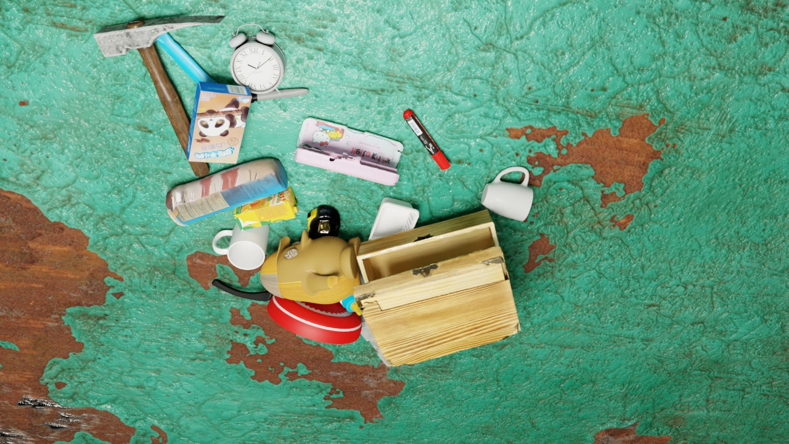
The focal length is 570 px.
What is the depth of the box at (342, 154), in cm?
108.3
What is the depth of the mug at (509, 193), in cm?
115.5
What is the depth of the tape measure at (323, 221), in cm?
118.3
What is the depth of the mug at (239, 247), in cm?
116.7
